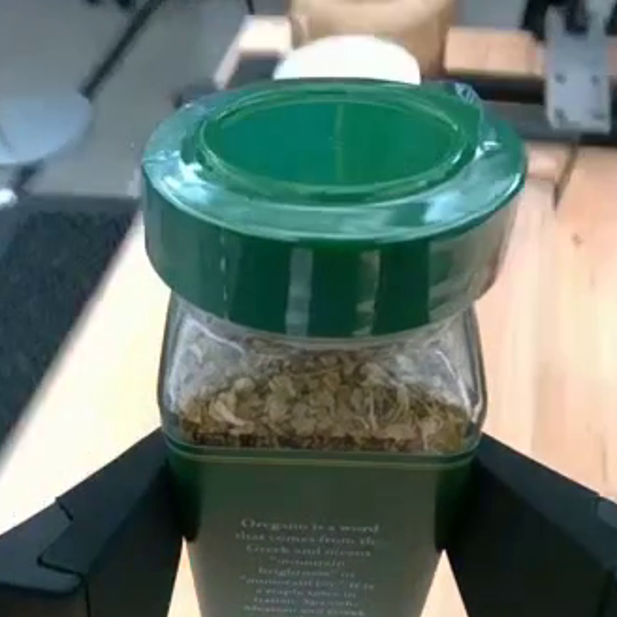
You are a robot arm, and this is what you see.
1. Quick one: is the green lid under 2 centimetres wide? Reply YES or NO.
NO
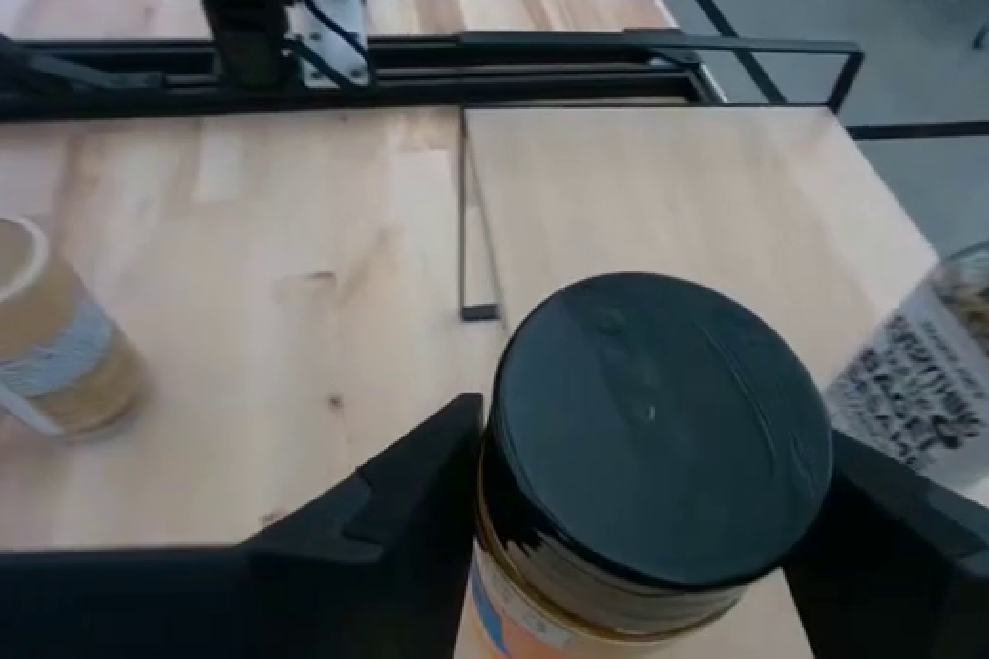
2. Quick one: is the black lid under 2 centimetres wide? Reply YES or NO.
NO
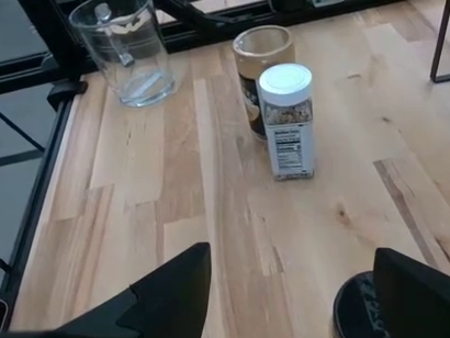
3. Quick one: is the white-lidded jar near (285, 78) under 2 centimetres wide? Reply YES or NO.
NO
